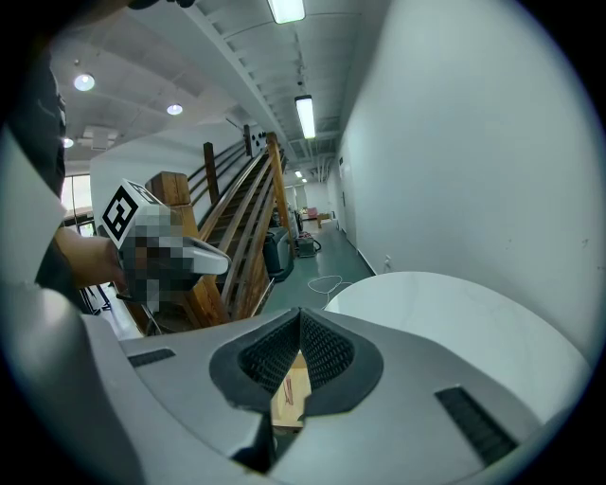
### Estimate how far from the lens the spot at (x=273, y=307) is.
4.9 ft

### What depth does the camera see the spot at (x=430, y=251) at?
2.1 ft

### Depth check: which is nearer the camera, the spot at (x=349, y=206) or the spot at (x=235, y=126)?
The spot at (x=349, y=206)

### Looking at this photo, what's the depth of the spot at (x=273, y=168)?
7.3 ft

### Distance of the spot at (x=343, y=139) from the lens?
7.2 ft

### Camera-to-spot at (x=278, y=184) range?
7.7 ft

